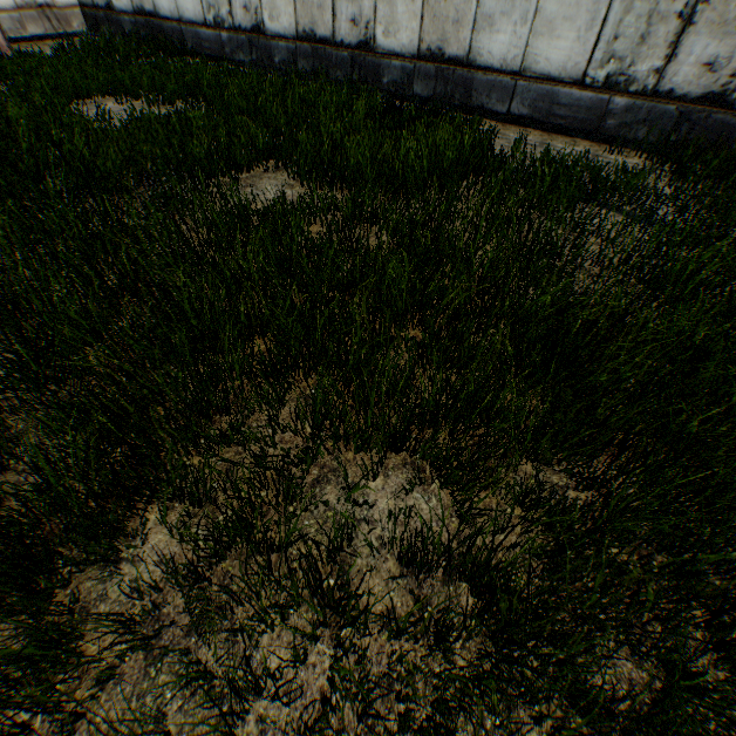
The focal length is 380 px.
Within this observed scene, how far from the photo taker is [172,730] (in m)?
1.73

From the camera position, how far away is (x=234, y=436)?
2.78 meters

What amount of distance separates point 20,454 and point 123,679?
72.1 inches

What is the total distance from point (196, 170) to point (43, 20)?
49.9ft

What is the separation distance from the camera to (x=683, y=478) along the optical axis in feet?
6.93

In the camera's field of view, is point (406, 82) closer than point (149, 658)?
No

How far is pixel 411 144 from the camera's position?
19.6 ft

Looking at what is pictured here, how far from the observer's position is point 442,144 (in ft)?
18.1

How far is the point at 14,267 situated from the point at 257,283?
2.20m

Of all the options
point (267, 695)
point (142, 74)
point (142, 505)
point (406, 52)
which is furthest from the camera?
point (142, 74)

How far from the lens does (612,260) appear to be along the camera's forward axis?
4.31 metres

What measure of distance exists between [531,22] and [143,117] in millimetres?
7564

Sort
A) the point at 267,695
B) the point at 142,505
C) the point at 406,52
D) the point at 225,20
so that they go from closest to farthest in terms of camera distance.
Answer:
the point at 267,695, the point at 142,505, the point at 406,52, the point at 225,20

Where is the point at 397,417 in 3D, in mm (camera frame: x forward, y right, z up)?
(2566, 203, -339)

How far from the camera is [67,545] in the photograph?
2.24 m

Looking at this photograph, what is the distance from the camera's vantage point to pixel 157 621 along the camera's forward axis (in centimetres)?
201

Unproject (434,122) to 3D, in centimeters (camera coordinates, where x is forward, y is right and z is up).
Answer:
(645, 114, 424)

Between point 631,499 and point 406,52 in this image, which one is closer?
point 631,499

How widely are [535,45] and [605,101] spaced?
176 centimetres

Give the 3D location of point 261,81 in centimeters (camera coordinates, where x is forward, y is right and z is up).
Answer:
(889, -254, 684)

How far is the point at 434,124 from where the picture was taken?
6.78 metres

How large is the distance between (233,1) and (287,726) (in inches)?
589

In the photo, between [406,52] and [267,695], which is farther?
[406,52]
